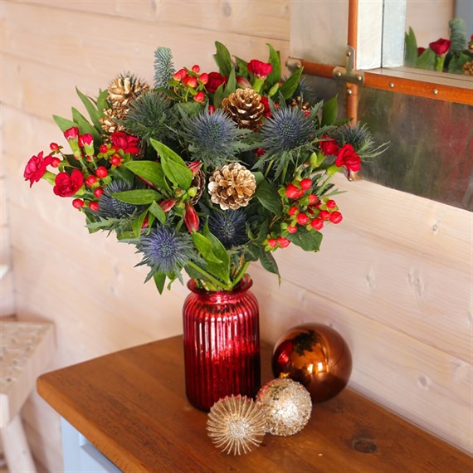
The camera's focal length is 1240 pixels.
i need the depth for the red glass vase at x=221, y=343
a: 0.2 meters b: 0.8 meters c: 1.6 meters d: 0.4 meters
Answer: c
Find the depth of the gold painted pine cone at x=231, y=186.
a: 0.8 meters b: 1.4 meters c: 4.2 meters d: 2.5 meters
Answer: b
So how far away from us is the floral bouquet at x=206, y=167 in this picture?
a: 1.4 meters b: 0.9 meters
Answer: a
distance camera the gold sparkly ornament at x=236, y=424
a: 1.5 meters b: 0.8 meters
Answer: a
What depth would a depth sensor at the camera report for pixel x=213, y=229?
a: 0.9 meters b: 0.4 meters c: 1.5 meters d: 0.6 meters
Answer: c
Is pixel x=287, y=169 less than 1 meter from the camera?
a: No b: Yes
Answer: a
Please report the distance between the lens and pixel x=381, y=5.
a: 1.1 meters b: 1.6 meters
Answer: b
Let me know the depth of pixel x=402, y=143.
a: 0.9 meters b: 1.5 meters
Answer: b
